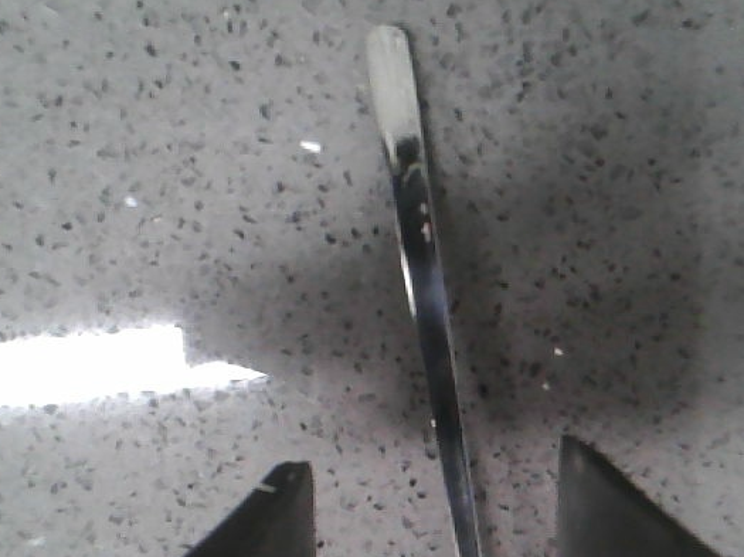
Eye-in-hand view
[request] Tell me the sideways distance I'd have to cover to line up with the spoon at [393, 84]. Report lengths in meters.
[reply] left by 0.010 meters
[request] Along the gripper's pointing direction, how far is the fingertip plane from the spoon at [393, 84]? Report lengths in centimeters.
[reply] 5.2 centimeters
